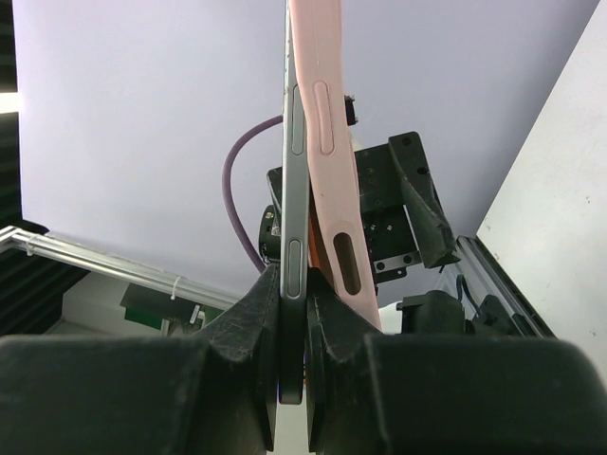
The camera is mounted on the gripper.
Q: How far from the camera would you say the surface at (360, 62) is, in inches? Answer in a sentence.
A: The camera sees the surface at (360, 62) at a depth of 25.1 inches.
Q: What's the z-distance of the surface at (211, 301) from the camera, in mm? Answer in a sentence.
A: The surface at (211, 301) is at a depth of 816 millimetres.
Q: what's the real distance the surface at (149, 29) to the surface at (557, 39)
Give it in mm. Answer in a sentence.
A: The surface at (149, 29) and the surface at (557, 39) are 670 millimetres apart.
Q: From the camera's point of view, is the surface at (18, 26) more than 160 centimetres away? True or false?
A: False
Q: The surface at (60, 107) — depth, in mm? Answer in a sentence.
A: The depth of the surface at (60, 107) is 702 millimetres.
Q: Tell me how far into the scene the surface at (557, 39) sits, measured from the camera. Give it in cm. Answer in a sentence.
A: The camera sees the surface at (557, 39) at a depth of 59.2 centimetres.
